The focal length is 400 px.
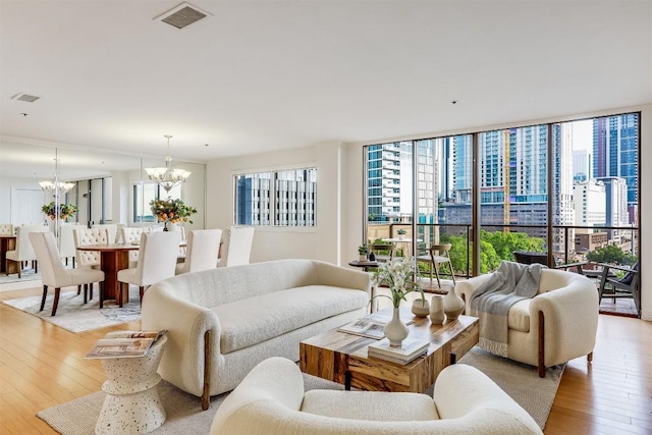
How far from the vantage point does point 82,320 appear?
14.3 feet

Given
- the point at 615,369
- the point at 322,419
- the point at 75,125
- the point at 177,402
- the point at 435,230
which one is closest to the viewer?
the point at 322,419

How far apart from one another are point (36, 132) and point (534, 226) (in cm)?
745

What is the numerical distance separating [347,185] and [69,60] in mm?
4537

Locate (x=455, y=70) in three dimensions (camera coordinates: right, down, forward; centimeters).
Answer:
(115, -130, 354)

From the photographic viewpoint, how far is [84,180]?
289 inches

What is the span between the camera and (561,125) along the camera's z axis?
5223mm

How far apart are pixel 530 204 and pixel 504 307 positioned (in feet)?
9.96

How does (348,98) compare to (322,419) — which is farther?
(348,98)

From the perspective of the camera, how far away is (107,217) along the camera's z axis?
25.3 feet

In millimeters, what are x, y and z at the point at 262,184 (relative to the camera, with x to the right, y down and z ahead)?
(-1321, -676, 8289)

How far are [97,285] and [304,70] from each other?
515 cm

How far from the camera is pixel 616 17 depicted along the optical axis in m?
2.62

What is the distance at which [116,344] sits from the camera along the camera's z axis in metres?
2.18

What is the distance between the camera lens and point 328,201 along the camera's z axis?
22.7 ft

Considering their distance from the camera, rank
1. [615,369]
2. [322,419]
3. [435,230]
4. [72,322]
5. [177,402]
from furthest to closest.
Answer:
[435,230] > [72,322] > [615,369] > [177,402] > [322,419]

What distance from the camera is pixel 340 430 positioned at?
2.92 feet

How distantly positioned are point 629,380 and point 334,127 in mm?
4386

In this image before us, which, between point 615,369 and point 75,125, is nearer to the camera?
point 615,369

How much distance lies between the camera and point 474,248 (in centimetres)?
588

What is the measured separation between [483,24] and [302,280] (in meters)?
2.71

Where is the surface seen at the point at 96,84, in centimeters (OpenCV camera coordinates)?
(-222, -129, 386)

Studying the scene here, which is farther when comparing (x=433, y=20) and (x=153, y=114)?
(x=153, y=114)
